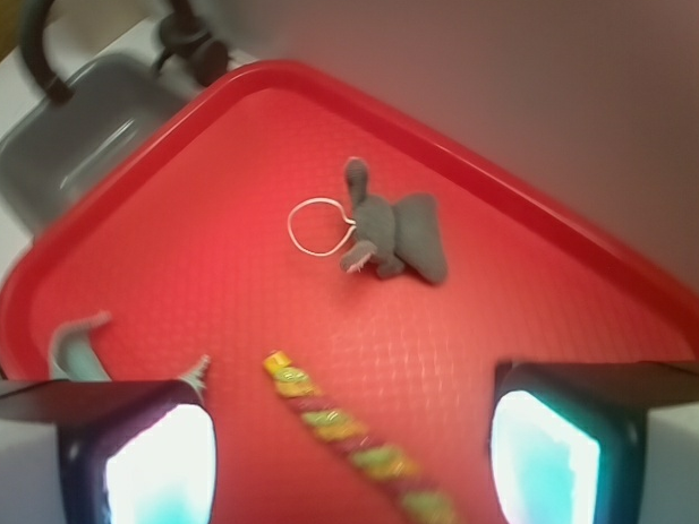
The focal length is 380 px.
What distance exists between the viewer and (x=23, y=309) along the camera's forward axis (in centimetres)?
24.2

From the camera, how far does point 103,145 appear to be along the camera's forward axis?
0.319 metres

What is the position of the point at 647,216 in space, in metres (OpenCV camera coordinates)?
(0.186, -0.028, 0.226)

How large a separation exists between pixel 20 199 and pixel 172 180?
0.138 m

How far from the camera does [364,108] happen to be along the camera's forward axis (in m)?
0.289

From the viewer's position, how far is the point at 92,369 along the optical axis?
22.5cm

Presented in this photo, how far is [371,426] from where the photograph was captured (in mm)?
216

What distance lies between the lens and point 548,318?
0.782ft

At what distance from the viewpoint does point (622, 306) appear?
24.0 centimetres

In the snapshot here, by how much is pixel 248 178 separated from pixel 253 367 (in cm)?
13.9

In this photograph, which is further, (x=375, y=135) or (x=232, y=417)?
(x=375, y=135)

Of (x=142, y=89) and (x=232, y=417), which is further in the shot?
(x=142, y=89)

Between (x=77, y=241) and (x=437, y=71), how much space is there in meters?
0.285

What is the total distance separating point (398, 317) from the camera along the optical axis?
0.241m

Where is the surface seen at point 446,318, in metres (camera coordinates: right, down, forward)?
(0.062, 0.036, 0.240)

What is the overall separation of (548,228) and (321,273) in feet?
0.517

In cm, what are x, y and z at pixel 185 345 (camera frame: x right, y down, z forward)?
(-10.6, 5.4, 23.5)

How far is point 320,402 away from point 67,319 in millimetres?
186

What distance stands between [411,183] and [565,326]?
0.140m

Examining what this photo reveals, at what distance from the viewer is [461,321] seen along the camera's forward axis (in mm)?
239

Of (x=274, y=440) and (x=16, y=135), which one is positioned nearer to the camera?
(x=274, y=440)
